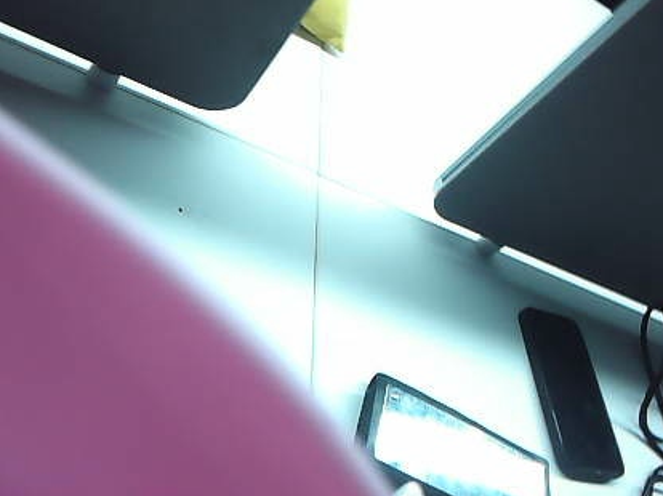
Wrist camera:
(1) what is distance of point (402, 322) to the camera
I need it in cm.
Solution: Depth: 64.5 centimeters.
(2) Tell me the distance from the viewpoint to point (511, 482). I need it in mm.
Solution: It's about 578 millimeters away.
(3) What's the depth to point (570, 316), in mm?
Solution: It's roughly 796 millimeters from the lens.
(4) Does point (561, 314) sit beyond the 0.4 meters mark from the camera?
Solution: yes
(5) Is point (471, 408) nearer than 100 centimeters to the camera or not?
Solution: yes
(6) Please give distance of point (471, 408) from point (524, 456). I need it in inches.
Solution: Roughly 2.4 inches.
